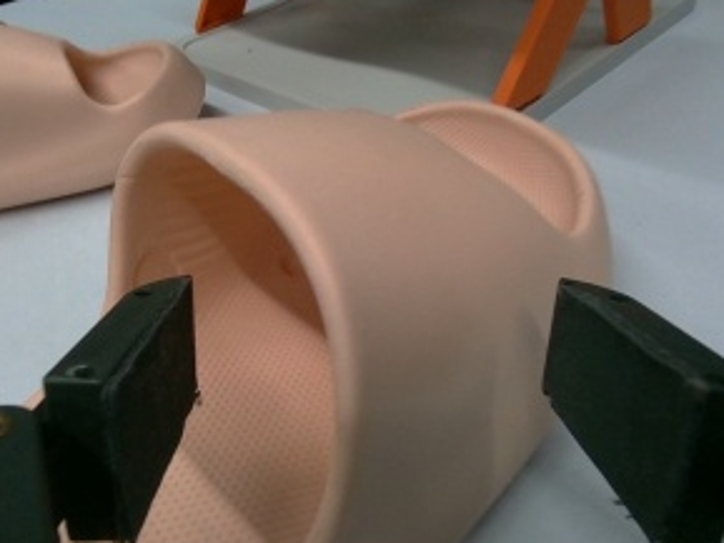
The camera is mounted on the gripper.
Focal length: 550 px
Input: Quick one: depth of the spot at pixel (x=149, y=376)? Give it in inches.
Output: 2.9 inches
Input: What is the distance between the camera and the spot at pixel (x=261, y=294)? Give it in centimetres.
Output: 16.1 centimetres
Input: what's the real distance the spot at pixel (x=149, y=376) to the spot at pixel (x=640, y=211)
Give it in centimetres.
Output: 19.5 centimetres
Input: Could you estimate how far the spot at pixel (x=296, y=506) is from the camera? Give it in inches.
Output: 5.1 inches
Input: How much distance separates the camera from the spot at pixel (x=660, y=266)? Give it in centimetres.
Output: 18.9 centimetres
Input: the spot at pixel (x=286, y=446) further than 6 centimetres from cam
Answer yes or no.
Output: yes
